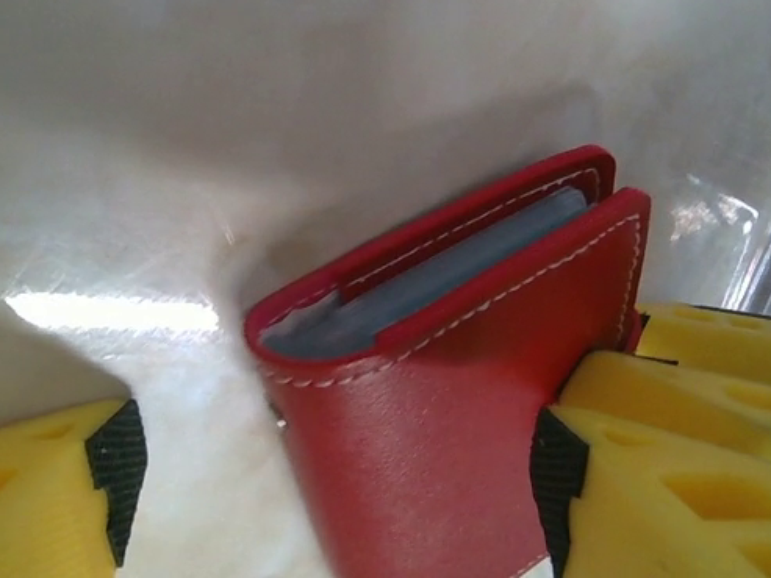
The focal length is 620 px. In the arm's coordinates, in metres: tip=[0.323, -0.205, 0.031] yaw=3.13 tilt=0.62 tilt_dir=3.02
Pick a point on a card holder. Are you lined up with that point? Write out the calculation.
Card holder: at (469, 406)
Spot straight below the gripper: (337, 430)
Error right in the picture ≈ 0.024 m
Error up in the picture ≈ -0.006 m (measured in the arm's xy plane; from this camera angle, the point appears above the landing spot)
Picture right, in the arm's axes = (cos(yaw), sin(yaw)) = (cos(3.13), sin(3.13)) = (-1.000, 0.012)
Picture up, in the arm's axes = (-sin(yaw), cos(yaw)) = (-0.012, -1.000)
Move = error right * picture right + error up * picture up = 0.024 * (-1.000, 0.012) + (-0.006) * (-0.012, -1.000) = (-0.024, 0.006) m
Target = tip + move = (0.323, -0.205) + (-0.024, 0.006) = (0.299, -0.199) m
Length of the move = sqrt((-0.024)^2 + 0.006^2) = 0.025 m
Lined up (within 0.02 m)? 0.025 >= 0.02, so no
